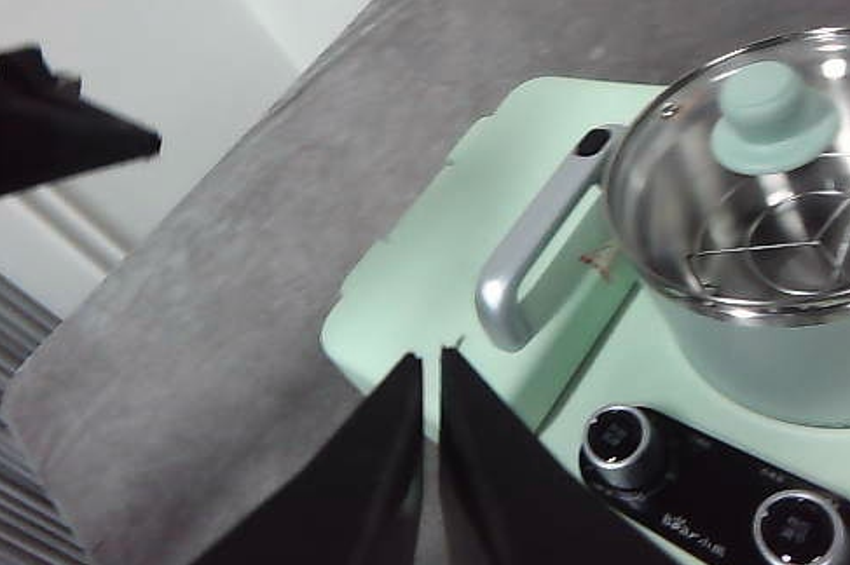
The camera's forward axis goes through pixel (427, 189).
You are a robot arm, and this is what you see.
Using camera axes x right, y down, z forward, what displacement in centimeters would take the gripper's fingertips to the knob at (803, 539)?
Answer: 14.0, 10.2, 17.4
How far is the lid from the closed-fingertip point along each camera axis (x right, y down, z forward)? Report x, y, z in centimeters, measured from the fingertips.
Answer: 17.1, -3.1, 25.0
